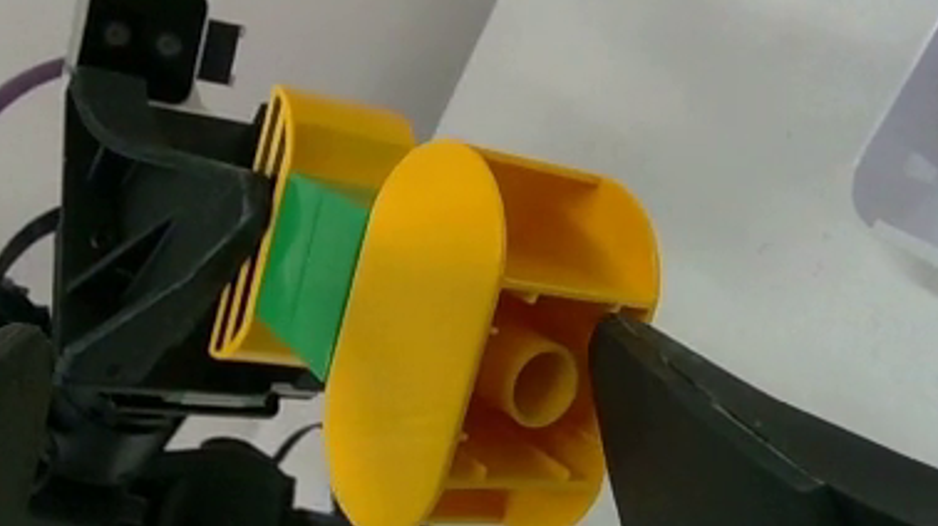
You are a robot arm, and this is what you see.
Question: what's the side-to-side gap from the fingers to the green brick at (308, 266)
In cm, please.
Answer: 0.3 left

Question: Where along the depth axis is the green brick at (308, 266), counting from the camera? In cm, please. Leave out the unit.
Answer: 19.0

